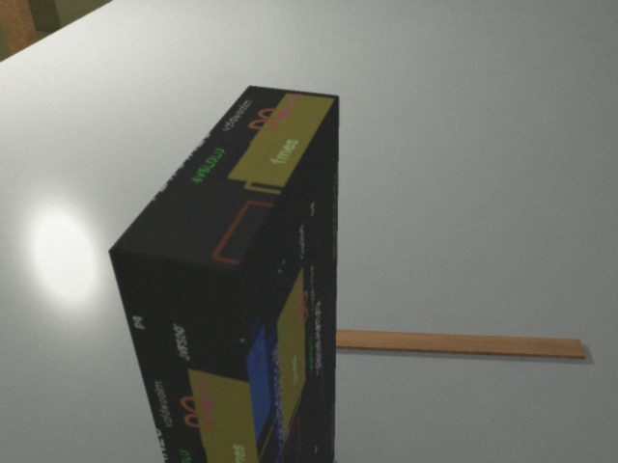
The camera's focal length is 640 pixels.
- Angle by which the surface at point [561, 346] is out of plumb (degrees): 90 deg
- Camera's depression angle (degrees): 38 deg
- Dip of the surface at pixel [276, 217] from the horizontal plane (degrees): 89 deg
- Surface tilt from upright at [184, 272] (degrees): 0 deg
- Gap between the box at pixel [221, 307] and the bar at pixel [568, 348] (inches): 3 inches
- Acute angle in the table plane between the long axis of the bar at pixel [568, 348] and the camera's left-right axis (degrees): 4 deg
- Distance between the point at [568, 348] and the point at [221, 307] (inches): 13 inches
